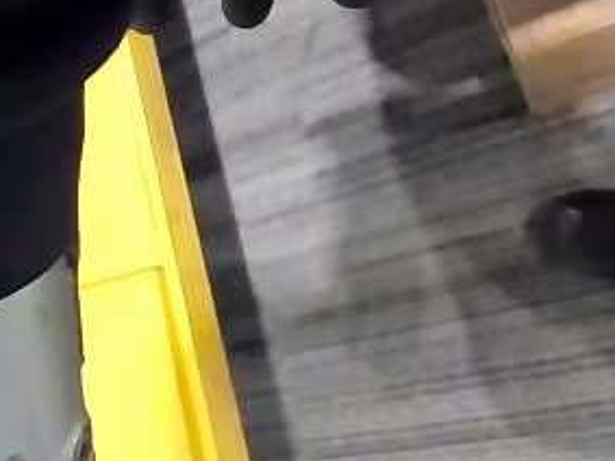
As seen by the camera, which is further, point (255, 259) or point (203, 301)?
point (255, 259)

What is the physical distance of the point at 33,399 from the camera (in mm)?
64

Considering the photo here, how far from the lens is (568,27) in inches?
16.90

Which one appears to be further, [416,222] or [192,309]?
[416,222]

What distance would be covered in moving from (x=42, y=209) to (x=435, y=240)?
59.1 centimetres

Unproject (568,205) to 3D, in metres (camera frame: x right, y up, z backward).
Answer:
(0.202, 0.024, -0.600)

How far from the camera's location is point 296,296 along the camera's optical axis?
0.67 m

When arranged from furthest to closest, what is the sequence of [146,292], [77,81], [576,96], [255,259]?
[255,259], [576,96], [146,292], [77,81]

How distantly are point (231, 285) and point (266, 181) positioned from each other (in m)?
0.11

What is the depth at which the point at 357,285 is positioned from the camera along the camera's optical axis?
65.4 centimetres

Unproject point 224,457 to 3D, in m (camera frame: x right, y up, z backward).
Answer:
(-0.060, -0.160, -0.487)

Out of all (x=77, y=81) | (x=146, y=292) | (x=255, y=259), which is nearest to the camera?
(x=77, y=81)

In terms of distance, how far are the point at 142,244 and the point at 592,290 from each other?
0.36m

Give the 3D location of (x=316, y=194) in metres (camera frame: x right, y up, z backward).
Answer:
(0.007, 0.036, -0.667)

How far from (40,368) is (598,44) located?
469 mm

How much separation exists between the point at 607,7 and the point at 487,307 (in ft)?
0.90

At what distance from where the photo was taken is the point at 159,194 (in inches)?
19.48

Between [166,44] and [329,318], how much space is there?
13.61 inches

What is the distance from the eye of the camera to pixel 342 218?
25.92 inches

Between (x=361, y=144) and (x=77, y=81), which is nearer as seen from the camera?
(x=77, y=81)

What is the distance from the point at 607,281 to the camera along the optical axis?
1.947 ft

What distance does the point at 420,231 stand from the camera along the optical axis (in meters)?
0.64

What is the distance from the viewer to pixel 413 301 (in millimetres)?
638
